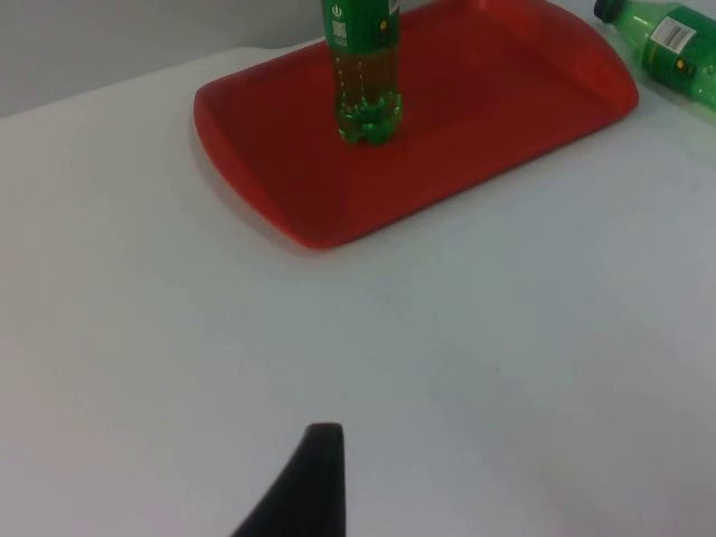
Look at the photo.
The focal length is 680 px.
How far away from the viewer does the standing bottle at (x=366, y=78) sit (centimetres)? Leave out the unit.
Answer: 56.6
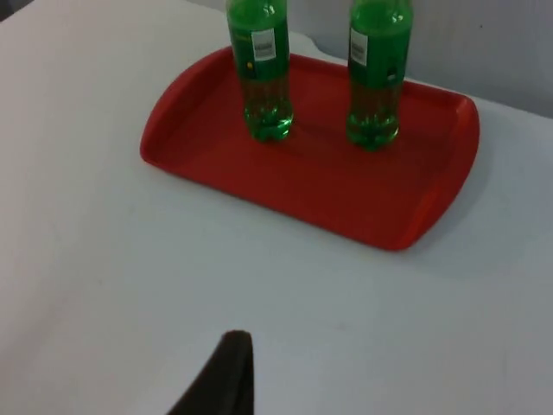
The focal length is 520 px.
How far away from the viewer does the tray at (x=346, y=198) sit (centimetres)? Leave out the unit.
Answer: 58.2
